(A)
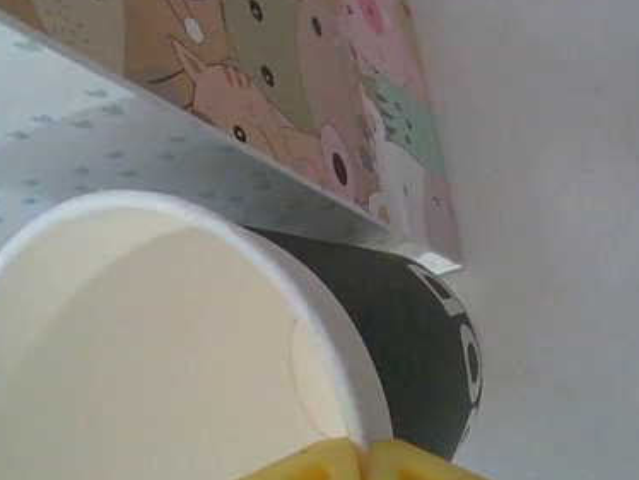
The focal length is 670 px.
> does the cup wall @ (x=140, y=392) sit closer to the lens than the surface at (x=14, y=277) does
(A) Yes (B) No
(B) No
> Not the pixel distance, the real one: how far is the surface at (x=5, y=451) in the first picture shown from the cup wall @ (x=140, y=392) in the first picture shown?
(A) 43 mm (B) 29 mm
(B) 29 mm
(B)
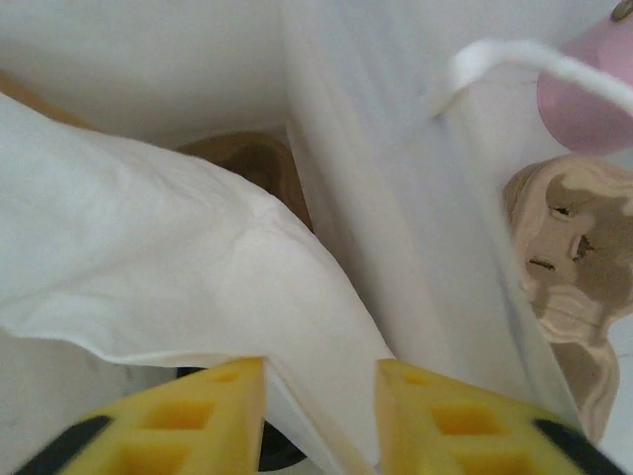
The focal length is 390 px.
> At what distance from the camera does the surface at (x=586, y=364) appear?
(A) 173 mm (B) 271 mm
(B) 271 mm
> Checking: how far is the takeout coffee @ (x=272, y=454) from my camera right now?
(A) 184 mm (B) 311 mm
(A) 184 mm
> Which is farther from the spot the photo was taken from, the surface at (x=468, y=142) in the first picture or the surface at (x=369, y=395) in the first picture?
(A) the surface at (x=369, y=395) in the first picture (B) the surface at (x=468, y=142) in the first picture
(B) the surface at (x=468, y=142) in the first picture
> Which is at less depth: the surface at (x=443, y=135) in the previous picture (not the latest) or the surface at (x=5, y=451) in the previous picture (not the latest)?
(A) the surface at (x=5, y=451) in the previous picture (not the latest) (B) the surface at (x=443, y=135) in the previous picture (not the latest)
(A) the surface at (x=5, y=451) in the previous picture (not the latest)
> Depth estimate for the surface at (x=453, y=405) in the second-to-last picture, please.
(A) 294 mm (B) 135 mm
(B) 135 mm
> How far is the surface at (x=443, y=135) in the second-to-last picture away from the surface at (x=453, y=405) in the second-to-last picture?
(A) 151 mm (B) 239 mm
(A) 151 mm
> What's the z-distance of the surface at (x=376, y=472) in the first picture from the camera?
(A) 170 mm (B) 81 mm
(B) 81 mm
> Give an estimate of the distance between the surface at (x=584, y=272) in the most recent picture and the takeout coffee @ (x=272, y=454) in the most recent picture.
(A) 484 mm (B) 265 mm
(B) 265 mm
